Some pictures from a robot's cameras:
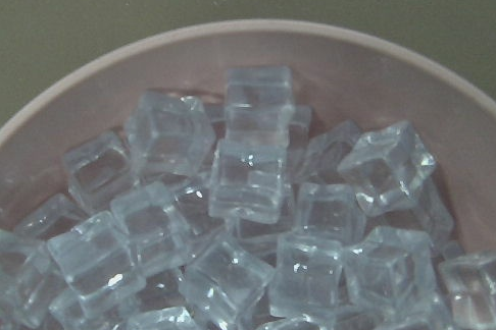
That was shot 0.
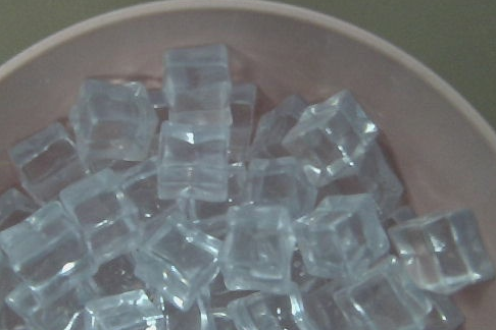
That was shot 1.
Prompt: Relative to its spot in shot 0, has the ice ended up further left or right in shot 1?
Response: right

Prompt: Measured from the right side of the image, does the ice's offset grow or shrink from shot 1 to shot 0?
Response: grow

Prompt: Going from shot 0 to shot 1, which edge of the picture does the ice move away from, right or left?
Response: left

